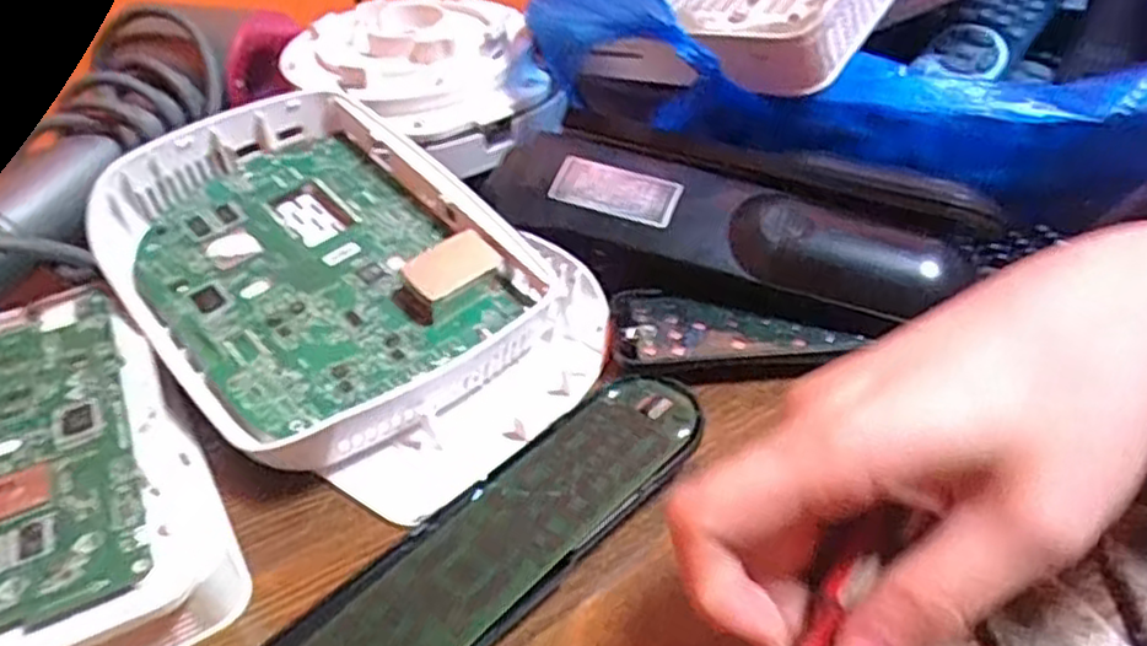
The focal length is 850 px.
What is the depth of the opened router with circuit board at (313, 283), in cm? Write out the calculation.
Edges: (118, 157), (521, 448)
Real span ≈ 20.5 cm
Span in pixels = sqrt((521 - 118)^2 + (448 - 157)^2) = 497 px
Distance from the camera = focal length * real span / span in pixels = 850 * 20.5 / 497 = 35.1 cm
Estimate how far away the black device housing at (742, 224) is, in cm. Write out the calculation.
Edges: (482, 184), (977, 277)
Real span ≈ 21.5 cm
Span in pixels = sqrt((977 - 482)^2 + (277 - 184)^2) = 504 px
Distance from the camera = focal length * real span / span in pixels = 850 * 21.5 / 504 = 36.3 cm
